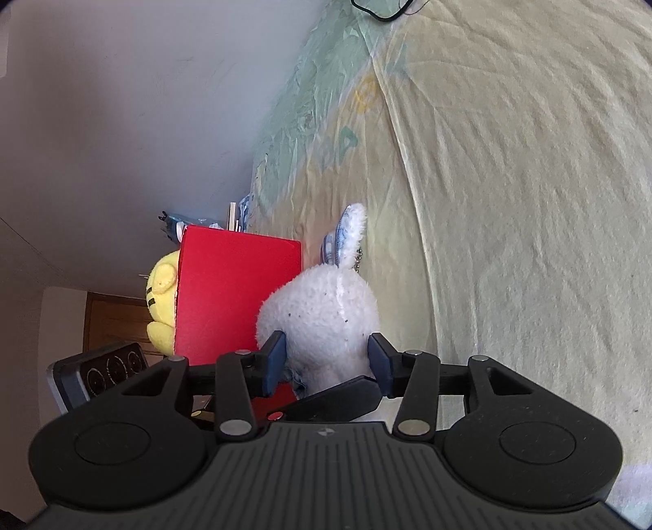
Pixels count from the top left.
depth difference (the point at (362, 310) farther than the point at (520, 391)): 70 mm.
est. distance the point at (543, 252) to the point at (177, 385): 124 mm.
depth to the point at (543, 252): 89 mm.
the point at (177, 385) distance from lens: 69 mm.
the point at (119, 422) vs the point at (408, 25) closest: The point at (119, 422).
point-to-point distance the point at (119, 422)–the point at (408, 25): 270 mm.
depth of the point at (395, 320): 166 mm.
